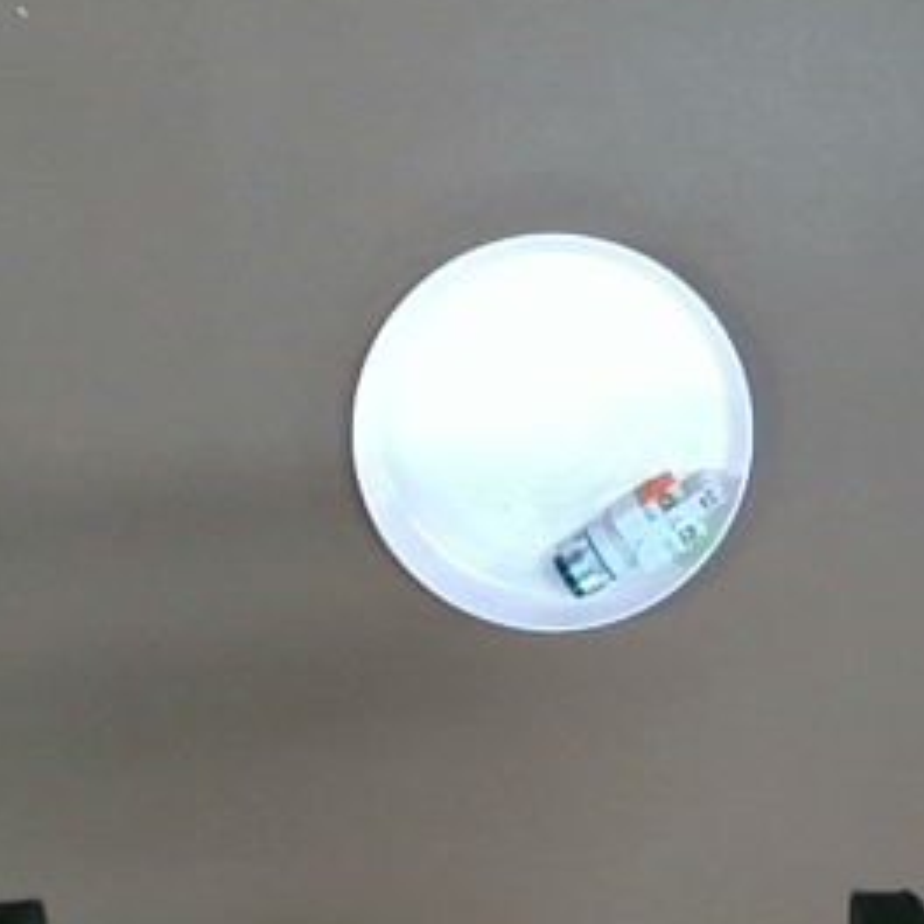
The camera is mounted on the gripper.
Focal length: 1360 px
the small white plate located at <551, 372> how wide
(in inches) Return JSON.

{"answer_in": 7}

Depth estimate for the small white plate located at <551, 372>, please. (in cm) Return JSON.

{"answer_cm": 63}

